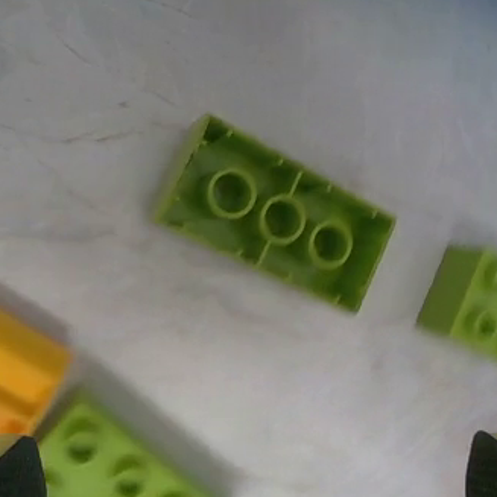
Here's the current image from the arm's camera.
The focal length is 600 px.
Query: Looking at this photo, which side of the upside-down lime brick @ column 274, row 216 holds the small green brick @ column 487, row 304, left or right? Format: JSON
Result: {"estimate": "right"}
Query: Is the statement 'the small green brick @ column 487, row 304 is to the right of the gripper, as the camera sees it' true or false? Format: JSON
Result: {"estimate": "true"}
